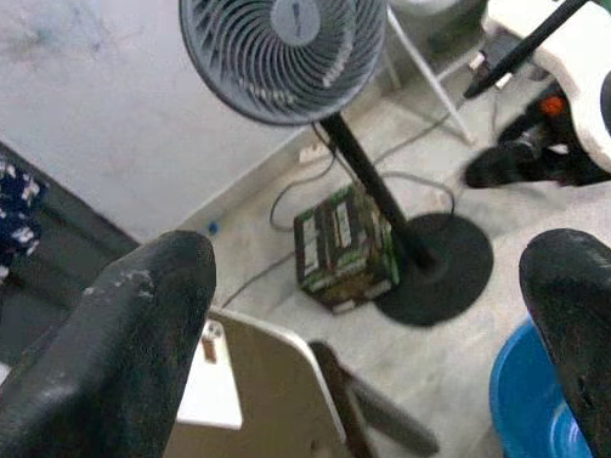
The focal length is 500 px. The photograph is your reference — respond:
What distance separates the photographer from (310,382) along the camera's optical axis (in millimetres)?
460

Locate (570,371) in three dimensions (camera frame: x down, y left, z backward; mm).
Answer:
(25, -46, -83)

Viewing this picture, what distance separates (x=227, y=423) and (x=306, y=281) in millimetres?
719

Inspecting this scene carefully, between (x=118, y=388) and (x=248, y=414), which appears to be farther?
(x=248, y=414)

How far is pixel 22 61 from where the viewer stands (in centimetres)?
120.1

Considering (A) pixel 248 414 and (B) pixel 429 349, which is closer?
(A) pixel 248 414

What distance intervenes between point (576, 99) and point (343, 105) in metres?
0.416

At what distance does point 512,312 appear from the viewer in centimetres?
93.2

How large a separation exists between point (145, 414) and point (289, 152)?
58.12 inches

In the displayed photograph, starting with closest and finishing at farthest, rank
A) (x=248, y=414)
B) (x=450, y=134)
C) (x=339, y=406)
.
(x=248, y=414) < (x=339, y=406) < (x=450, y=134)

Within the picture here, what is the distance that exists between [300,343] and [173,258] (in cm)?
43.1

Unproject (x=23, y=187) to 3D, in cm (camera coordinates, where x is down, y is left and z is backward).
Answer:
(-8.8, 59.9, -108.8)

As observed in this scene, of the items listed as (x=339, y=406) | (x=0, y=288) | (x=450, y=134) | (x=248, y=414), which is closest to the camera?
(x=248, y=414)

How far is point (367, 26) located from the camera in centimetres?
63.7

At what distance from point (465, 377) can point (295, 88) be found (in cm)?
62.4

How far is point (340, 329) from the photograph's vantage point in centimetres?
111.1

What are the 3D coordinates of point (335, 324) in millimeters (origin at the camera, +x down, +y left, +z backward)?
(219, -70, -1123)

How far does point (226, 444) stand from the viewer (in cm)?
33.2

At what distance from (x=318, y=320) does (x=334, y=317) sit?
0.138ft

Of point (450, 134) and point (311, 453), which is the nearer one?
point (311, 453)

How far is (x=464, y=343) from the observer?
3.111 feet

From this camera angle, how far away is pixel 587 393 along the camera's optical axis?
7.8 centimetres

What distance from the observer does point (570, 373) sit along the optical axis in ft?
0.271
